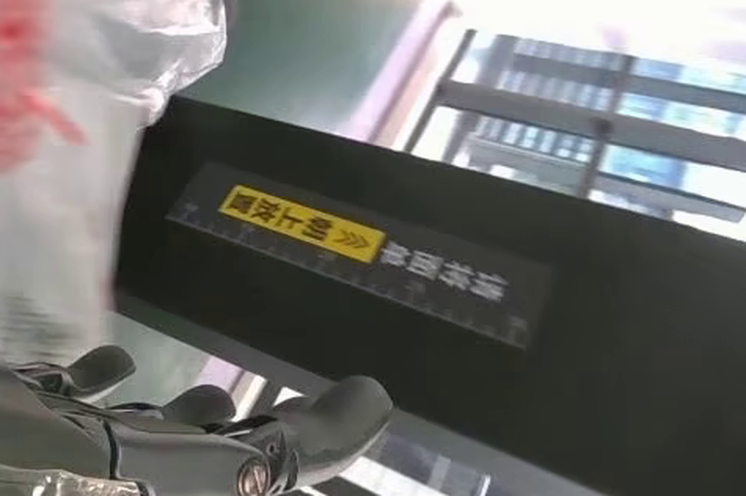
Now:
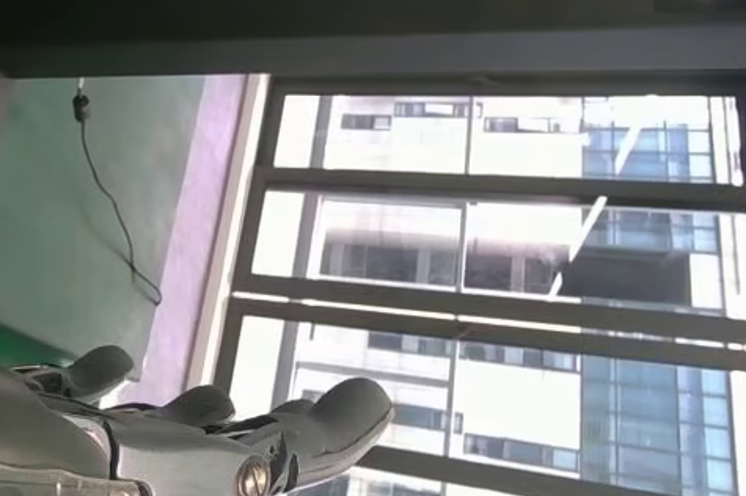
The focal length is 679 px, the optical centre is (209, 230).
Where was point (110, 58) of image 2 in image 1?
[130, 304]
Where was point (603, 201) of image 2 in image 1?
hidden
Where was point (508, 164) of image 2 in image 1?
hidden
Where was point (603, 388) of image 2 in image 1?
out of view
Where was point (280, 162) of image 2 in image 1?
hidden
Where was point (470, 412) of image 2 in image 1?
out of view
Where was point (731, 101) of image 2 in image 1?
out of view
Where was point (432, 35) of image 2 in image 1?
[499, 450]
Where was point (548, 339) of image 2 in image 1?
out of view
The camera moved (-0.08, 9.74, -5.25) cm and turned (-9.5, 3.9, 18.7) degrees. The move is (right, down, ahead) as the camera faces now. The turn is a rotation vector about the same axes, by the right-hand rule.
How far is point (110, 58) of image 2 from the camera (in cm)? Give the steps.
Match in image 1: (130, 304)
Lens distortion: small
Without the rotation = (130, 304) rotated by (9.5, -3.9, -18.7) degrees = (94, 222)
Shift in y = 222 − 58 = 164 px
Pixels from centre = 222 − 230 = -8 px
Depth = (focal length × move down − pixels from centre × move ahead) / shift = (679 × 9.74 − (-8) × (-5.25)) / 164 = (6613.46 − 42) / 164 = 6571.46 / 164 = 40.1 cm
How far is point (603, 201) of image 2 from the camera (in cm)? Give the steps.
Match in image 1: hidden, so can't triangulate
Estimated depth ≈ 201.6 cm
